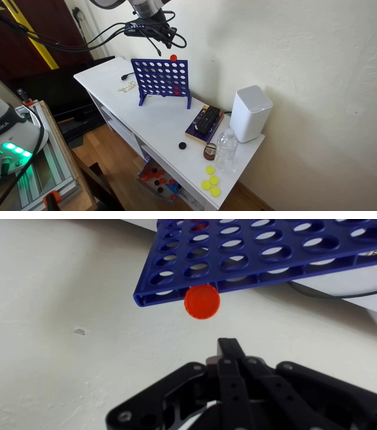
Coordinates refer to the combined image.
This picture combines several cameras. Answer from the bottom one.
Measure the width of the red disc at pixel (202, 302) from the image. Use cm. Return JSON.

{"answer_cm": 3}

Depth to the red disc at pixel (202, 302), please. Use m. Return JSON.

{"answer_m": 0.19}

